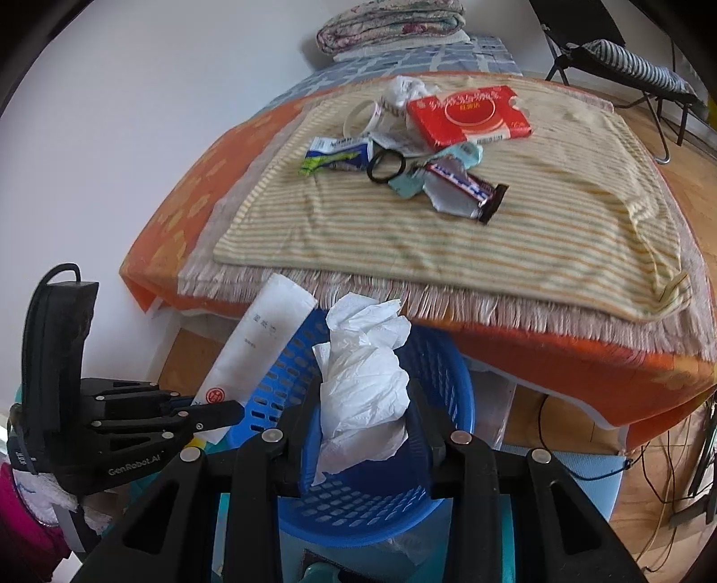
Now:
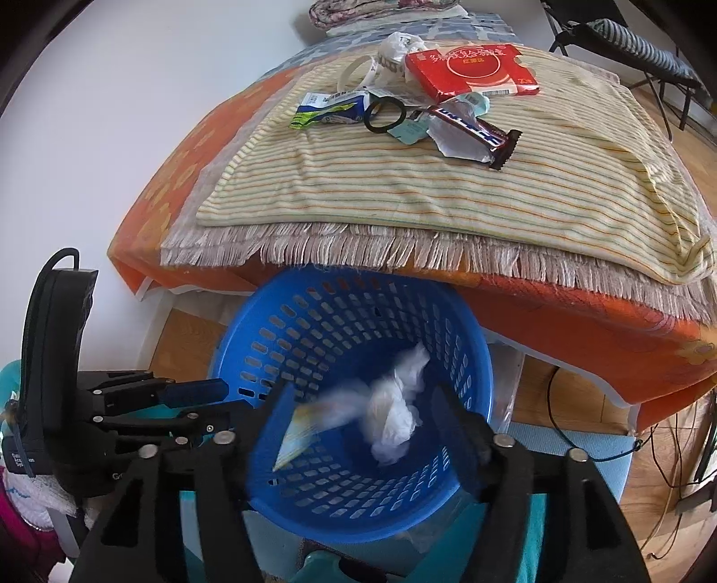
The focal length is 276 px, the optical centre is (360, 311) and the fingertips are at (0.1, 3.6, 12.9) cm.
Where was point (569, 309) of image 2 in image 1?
[541, 349]
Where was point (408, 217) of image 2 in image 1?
[403, 271]
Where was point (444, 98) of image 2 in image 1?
[440, 148]
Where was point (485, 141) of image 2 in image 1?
[474, 197]
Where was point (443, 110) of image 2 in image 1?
[438, 167]
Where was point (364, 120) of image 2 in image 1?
[367, 170]
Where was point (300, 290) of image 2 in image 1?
[308, 325]
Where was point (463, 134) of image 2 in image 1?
[454, 190]
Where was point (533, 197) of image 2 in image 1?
[514, 250]
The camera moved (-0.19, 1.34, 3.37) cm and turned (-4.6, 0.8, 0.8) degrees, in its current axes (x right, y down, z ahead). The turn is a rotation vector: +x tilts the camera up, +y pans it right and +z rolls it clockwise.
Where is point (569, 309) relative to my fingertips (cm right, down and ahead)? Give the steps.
Same point in image 1: (541, 349)
Lens distortion: too large to triangulate
Depth by eye ≈ 13.3 cm
Right of the camera ≈ 12.8 cm
Down from the camera ≈ -0.2 cm
Offset = (right, down, depth) − fingertips = (12.8, -0.2, 13.3) − (0.1, 3.6, 12.9) = (12.7, -3.8, 0.4) cm
Between the fingers? no
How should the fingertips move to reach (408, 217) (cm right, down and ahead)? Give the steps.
Same point in image 1: (403, 271)
Lens distortion: too large to triangulate
Depth by eye ≈ 16.8 cm
Right of the camera ≈ 3.1 cm
Down from the camera ≈ -6.0 cm
Offset = (right, down, depth) − fingertips = (3.1, -6.0, 16.8) − (0.1, 3.6, 12.9) = (3.0, -9.6, 3.9) cm
Between the fingers? no
